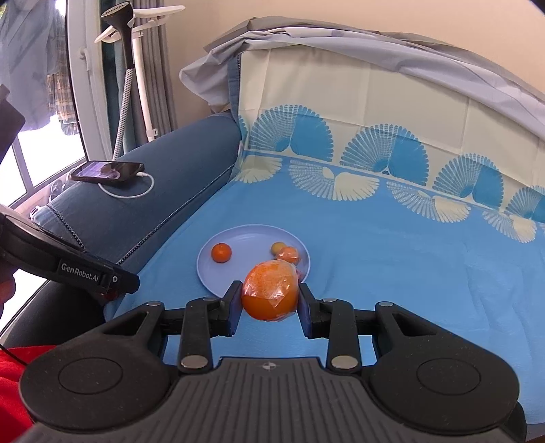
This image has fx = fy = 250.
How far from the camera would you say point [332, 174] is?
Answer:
Around 73.7 cm
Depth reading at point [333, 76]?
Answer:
Around 63.4 cm
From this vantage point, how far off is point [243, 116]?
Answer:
Around 76.7 cm
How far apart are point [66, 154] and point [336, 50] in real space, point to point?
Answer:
Around 234.0 cm
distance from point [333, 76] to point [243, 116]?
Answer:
Around 31.3 cm
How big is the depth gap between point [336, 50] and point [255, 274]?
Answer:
Around 44.6 cm
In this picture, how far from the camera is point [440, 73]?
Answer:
Around 50.4 cm
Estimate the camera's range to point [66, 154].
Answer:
Around 169.8 cm
